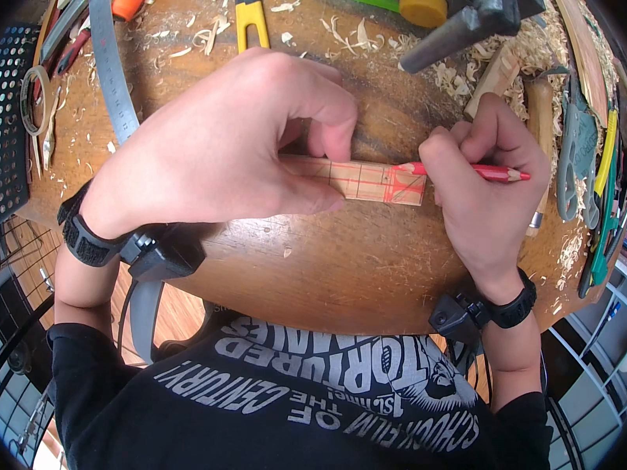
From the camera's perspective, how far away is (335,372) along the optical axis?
21.2 centimetres

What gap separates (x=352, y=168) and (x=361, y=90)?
2.07 inches

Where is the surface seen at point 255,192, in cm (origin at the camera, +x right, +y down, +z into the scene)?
(-2.3, -1.7, 9.5)

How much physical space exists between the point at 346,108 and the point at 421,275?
0.488ft

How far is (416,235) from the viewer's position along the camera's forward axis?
0.559 ft

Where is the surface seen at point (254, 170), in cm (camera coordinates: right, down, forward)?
(-2.3, -2.5, 8.9)

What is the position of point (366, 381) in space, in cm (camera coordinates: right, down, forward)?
(5.2, 14.1, 19.7)

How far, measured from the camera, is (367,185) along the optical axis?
14.3cm

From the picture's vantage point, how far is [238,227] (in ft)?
0.549

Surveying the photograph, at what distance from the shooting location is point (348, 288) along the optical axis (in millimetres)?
189

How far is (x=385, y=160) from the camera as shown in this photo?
148 millimetres

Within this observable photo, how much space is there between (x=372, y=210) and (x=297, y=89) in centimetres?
10.6

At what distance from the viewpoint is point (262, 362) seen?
0.626 ft

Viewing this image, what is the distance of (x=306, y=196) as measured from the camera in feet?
0.387

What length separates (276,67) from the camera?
6.6 centimetres
